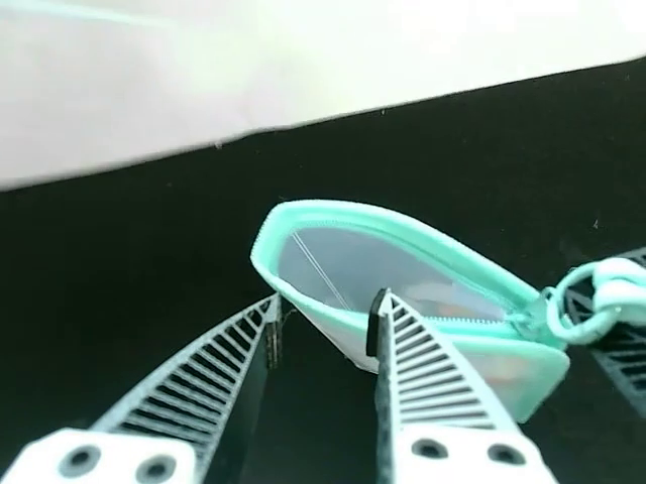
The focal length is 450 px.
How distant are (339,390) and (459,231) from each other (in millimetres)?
170

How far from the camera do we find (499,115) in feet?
1.454

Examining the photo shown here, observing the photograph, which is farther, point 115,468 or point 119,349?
point 119,349

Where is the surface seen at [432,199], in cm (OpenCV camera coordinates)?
(10.1, -4.5, 42.1)

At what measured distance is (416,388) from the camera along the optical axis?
0.312 ft

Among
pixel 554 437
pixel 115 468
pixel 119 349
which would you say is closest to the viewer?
pixel 115 468

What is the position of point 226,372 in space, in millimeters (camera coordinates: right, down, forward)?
(-22, 28, 103)

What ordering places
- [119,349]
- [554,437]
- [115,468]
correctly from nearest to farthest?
[115,468] < [554,437] < [119,349]

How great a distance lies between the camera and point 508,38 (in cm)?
47.3

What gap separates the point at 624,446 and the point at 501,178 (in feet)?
0.740

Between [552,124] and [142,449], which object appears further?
[552,124]

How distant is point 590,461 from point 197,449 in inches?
12.26

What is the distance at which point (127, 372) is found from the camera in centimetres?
42.8

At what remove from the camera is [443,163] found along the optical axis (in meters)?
0.435

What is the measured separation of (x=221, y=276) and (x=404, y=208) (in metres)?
0.189

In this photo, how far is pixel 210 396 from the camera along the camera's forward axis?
96 mm

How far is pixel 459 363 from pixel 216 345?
5.7 centimetres

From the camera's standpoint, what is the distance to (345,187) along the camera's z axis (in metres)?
0.455

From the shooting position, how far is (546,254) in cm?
36.7

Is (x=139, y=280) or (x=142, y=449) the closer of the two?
(x=142, y=449)

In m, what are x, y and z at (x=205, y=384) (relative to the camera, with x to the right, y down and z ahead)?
(-0.025, 0.030, 0.099)

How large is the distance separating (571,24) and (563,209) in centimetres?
21.9

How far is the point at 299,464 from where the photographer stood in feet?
1.147
